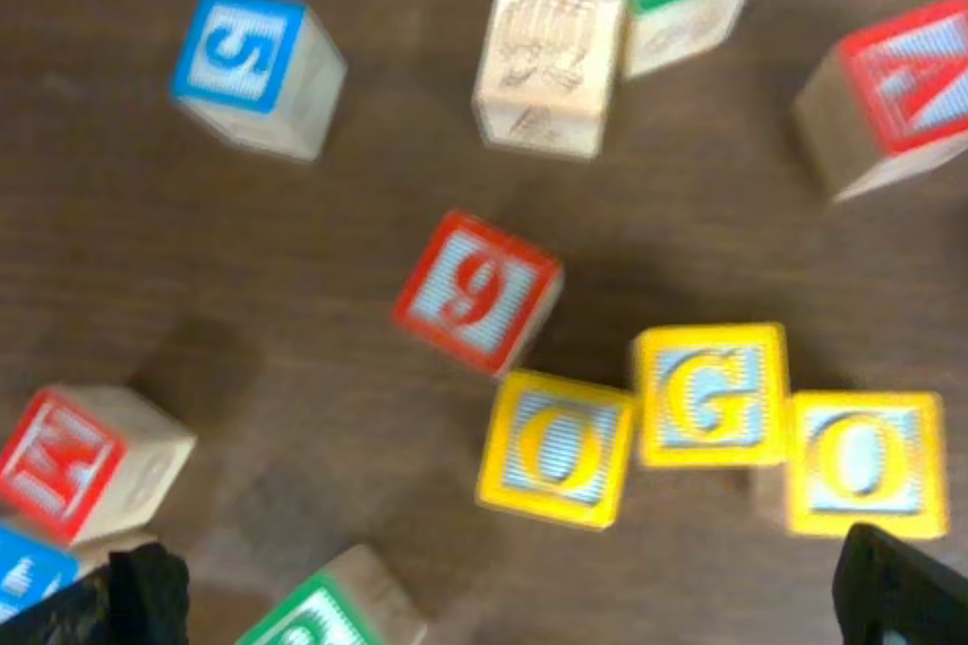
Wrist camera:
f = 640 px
- The yellow cube at 561,423: how wide in cm? No need to be exact. Write numbers in words.
- Three centimetres
- So how far away from us is the yellow cube at 561,423 in this picture in cm? No need to be exact. Write numbers in words.
- Fourteen centimetres
